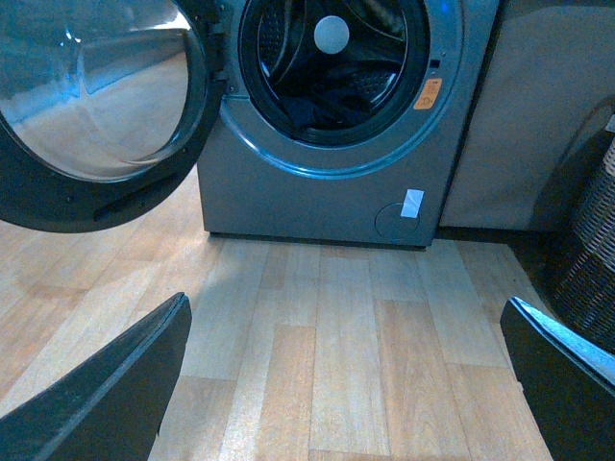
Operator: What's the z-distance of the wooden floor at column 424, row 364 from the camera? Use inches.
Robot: 29.7 inches
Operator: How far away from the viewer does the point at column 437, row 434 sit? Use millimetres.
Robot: 633 millimetres
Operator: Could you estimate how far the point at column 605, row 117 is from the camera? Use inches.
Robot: 33.5 inches
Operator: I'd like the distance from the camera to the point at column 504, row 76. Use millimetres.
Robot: 823 millimetres
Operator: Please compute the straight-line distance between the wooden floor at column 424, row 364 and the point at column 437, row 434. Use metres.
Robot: 0.145 metres
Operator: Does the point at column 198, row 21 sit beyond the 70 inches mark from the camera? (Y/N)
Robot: N
